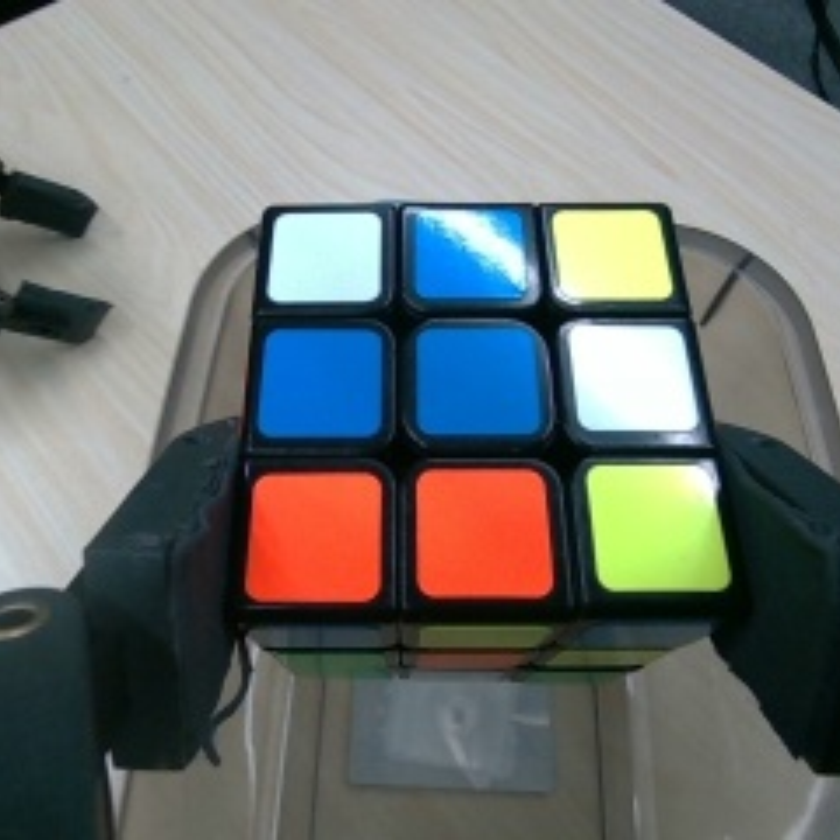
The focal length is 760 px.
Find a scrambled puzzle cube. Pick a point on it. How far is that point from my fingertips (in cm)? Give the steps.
Where the fingertips would meet: at (461, 463), depth ≈ 11.2 cm
Scrambled puzzle cube: at (484, 421), depth ≈ 9.0 cm
Forward = object depth − fingertip depth = 9.0 − 11.2 = -2.2 cm
Right of the fingertips ≈ 0.1 cm
Down from the fingertips ≈ -0.6 cm
Distance = √(forward² + right² + down²) = √((-2.2)² + 0.1² + (-0.6)²) = 2.3 cm
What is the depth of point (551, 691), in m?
0.278
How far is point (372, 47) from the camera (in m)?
0.453
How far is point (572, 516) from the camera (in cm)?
8.5
